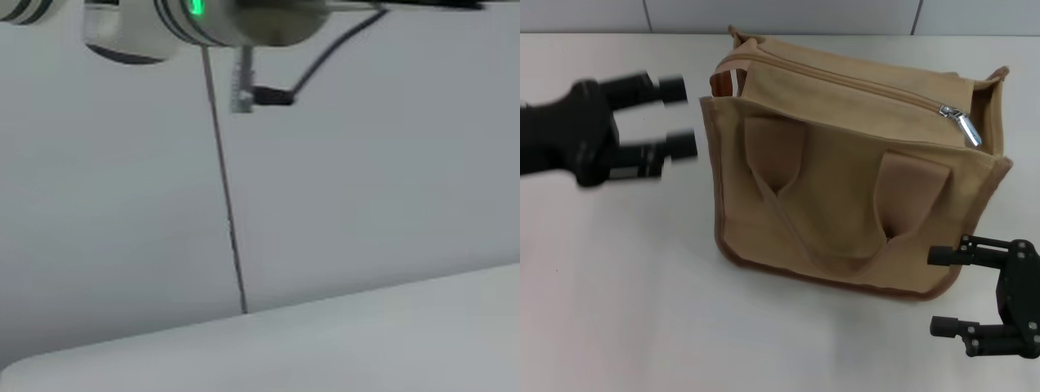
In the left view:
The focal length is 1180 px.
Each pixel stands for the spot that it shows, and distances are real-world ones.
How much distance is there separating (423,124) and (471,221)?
87mm

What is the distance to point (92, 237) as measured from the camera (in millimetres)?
898

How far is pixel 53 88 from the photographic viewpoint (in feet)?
2.871

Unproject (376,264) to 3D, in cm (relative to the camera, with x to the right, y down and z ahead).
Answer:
(9.1, 5.3, 92.8)

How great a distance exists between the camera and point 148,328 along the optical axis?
3.001 ft

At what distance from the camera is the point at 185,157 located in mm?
898

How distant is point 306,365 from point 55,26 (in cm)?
31.1

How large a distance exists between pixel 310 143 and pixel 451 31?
139mm

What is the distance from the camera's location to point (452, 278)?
3.034 feet

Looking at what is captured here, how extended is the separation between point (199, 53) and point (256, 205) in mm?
125

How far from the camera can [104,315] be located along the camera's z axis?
2.981 feet

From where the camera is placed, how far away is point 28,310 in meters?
0.900

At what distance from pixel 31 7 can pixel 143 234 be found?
14.08 inches

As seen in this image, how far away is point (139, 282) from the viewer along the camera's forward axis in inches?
35.76

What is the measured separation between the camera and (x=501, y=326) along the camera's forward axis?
2.612ft

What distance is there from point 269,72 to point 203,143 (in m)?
0.074

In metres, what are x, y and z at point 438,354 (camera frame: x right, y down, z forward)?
(0.114, 0.100, 0.763)

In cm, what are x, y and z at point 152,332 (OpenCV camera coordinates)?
(-8.1, 10.3, 89.8)
